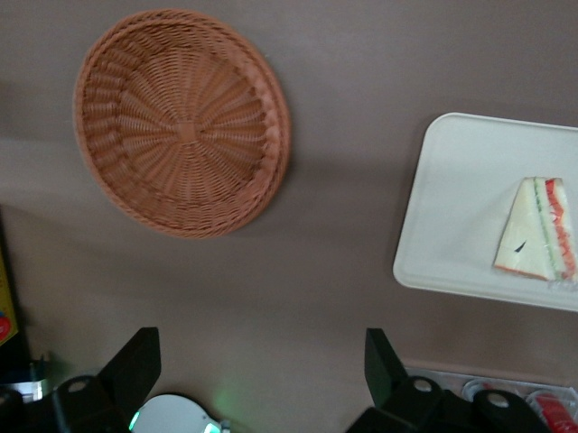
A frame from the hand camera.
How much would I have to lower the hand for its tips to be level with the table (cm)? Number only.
36.8

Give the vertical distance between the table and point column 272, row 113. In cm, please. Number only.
3.1

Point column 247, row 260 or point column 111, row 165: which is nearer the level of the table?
point column 247, row 260

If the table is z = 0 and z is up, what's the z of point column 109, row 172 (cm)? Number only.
3.8

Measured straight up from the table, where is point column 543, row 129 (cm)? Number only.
0.0

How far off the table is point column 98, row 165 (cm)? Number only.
4.6

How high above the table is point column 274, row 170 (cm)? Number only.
4.6

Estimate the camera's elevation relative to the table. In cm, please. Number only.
50.1

